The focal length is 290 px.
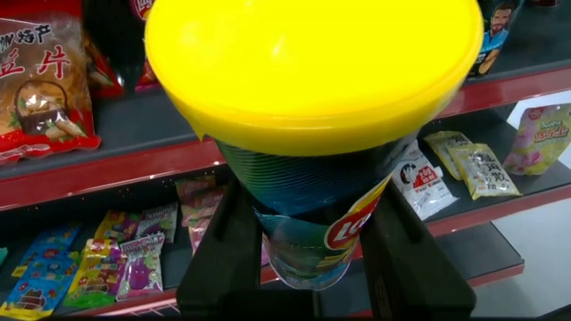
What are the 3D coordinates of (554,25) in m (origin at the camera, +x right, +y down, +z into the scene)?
(0.509, -0.267, 0.549)

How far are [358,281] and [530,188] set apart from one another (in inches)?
23.52

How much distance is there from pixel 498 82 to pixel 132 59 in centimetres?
61.0

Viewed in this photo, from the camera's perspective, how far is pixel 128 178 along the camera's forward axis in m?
0.380

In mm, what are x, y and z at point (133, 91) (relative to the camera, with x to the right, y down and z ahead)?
(-268, -131, 506)

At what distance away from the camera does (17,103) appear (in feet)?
1.243

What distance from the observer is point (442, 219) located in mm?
741

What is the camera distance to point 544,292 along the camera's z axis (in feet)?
3.691

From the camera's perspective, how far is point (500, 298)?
3.657ft

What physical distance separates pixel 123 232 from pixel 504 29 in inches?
35.53

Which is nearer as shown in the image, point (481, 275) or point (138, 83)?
point (138, 83)

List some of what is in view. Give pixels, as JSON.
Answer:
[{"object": "held can", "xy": [308, 205]}]

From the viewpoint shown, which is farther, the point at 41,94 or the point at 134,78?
the point at 134,78

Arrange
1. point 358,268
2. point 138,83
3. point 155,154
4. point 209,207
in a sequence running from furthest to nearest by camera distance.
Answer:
1. point 358,268
2. point 209,207
3. point 138,83
4. point 155,154

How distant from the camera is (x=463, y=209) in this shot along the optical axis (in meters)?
0.755

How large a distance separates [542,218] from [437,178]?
0.949 meters

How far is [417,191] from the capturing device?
30.27 inches

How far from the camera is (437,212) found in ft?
2.464
